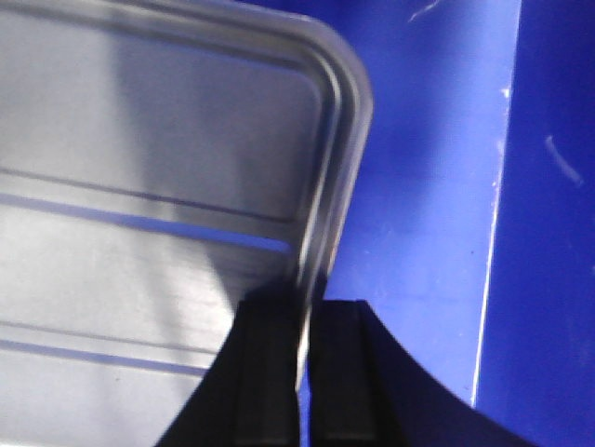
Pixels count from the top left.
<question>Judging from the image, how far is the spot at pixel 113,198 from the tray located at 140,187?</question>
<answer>The straight-line distance between the spot at pixel 113,198 and the tray located at 140,187 is 0.008 meters.</answer>
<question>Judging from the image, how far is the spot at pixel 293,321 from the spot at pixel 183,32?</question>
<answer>The straight-line distance between the spot at pixel 293,321 and the spot at pixel 183,32 is 0.067 meters.</answer>
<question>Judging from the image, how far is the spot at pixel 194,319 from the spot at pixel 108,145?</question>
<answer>The straight-line distance between the spot at pixel 194,319 and the spot at pixel 108,145 is 0.050 meters.</answer>
